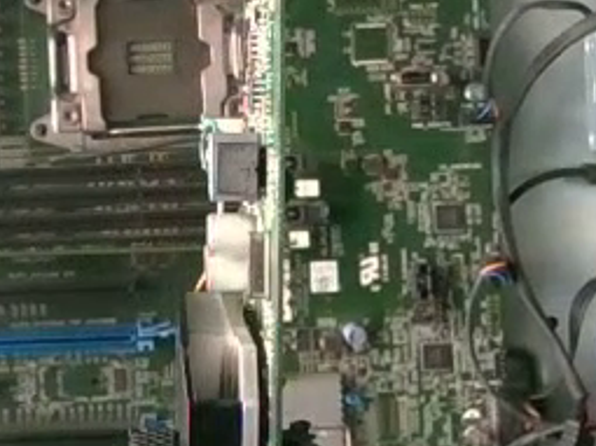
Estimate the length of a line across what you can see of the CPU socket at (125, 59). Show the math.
True size ≈ 7.4 cm
Edge pixels: (50, 62), (227, 56)
Size in the image = √((227 - 50)² + (62 - 56)²) = 177 px
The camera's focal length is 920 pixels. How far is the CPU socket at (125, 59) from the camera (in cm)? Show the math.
Depth = focal length · true size / size in the image = 920 · 7.4 / 177 = 38.5 cm
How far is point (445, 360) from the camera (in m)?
0.384
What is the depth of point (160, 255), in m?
0.385
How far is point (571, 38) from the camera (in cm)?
32.4
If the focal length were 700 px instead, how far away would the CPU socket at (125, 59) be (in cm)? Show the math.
Depth = focal length · true size / size in the image = 700 · 7.4 / 177 = 29.3 cm
